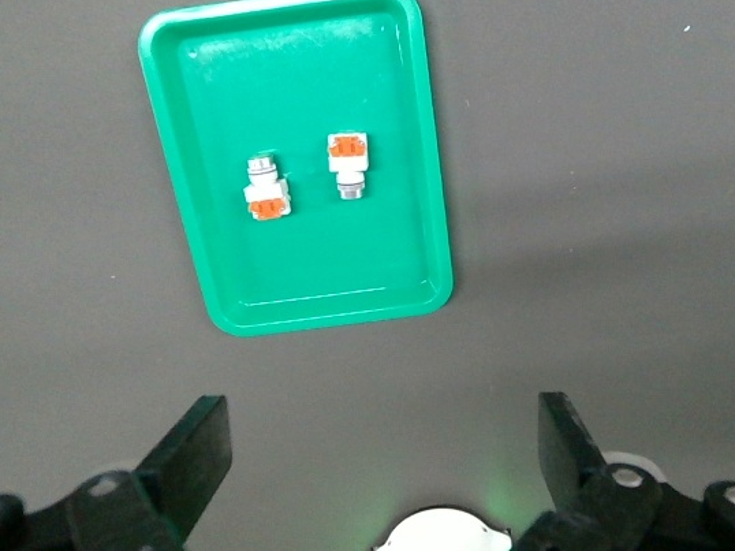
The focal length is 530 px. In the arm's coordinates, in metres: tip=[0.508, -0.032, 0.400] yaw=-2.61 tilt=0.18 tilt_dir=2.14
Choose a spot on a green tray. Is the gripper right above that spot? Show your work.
Green tray: at (276, 73)
Going straight down, the gripper lands at: (406, 187)
Gap right in the image ≈ -0.126 m
Gap up in the image ≈ 0.118 m
Image right, in the arm's axes = (cos(yaw), sin(yaw)) = (cos(-2.61), sin(-2.61)) = (-0.862, -0.507)
Image up, in the arm's axes = (-sin(yaw), cos(yaw)) = (0.507, -0.862)
Move = gap right × image right + gap up × image up = -0.126 × (-0.862, -0.507) + 0.118 × (0.507, -0.862) = (0.168, -0.038) m
Goal = tip + move = (0.508, -0.032) + (0.168, -0.038) = (0.676, -0.070) m
Length of the move = √(0.168² + (-0.038)²) = 0.172 m
Lined up (within 0.02 m)? 0.172 ≥ 0.02, so no
